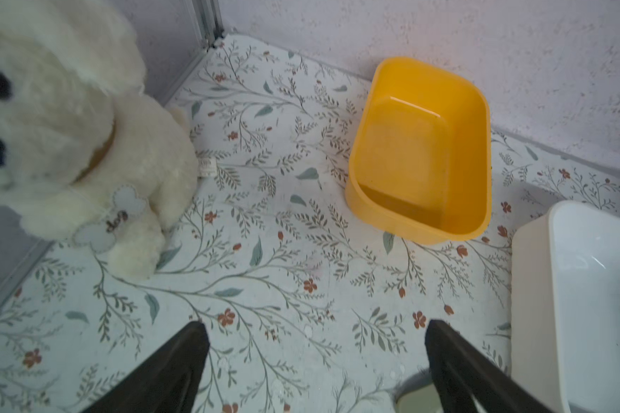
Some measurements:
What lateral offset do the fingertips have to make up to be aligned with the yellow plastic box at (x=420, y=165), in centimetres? right: 14.2
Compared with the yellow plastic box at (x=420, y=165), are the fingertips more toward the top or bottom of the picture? bottom
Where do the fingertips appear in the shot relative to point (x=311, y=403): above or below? above
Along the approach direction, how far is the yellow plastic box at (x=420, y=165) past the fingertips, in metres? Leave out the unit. 0.267
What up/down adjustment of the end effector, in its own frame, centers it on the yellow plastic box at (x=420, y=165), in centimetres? down: 2.5
